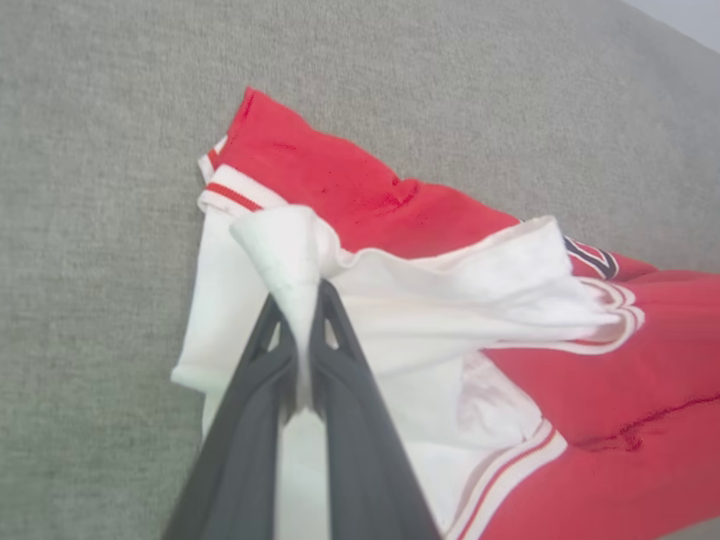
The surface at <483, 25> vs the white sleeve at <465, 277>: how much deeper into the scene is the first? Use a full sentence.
The front-to-back separation from the white sleeve at <465, 277> back to the surface at <483, 25> is 10.8 cm.
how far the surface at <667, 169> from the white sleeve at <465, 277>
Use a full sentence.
In the real scene, the surface at <667, 169> and the white sleeve at <465, 277> are separated by 25.1 cm, point to point.
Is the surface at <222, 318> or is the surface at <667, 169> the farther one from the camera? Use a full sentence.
Of the surface at <222, 318> and the surface at <667, 169>, the more distant from the viewpoint is the surface at <667, 169>.
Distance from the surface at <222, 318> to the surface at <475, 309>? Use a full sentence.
The 3D distance between the surface at <475, 309> and the surface at <222, 318> comes to 9.7 cm.
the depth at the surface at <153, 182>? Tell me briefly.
The surface at <153, 182> is at a depth of 15.7 cm.
